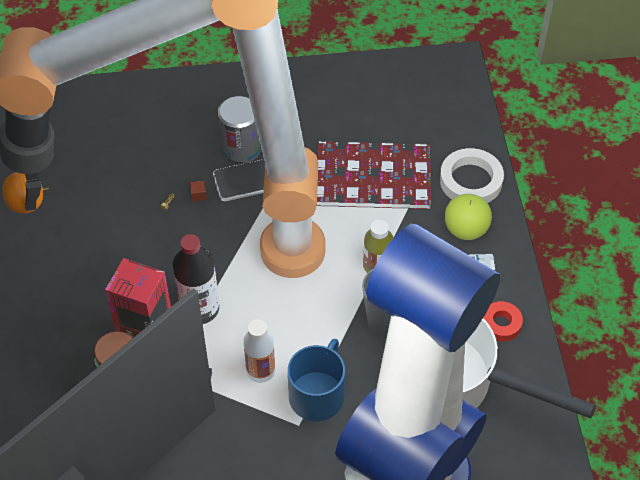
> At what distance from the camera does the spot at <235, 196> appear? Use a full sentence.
The z-distance from the camera to the spot at <235, 196> is 2.26m.
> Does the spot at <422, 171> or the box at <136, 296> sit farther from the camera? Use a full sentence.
Between the box at <136, 296> and the spot at <422, 171>, the one that lies farther from the camera is the spot at <422, 171>.
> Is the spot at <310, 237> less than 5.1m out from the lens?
yes
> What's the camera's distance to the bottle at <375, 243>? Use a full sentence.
Relative to the camera, the bottle at <375, 243> sits at a depth of 2.10m.
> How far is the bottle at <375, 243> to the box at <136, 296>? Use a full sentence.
The straight-line distance between the bottle at <375, 243> and the box at <136, 296> is 0.42m.
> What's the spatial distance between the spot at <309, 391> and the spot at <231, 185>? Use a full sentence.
A straight line from the spot at <309, 391> to the spot at <231, 185> would be 0.44m long.
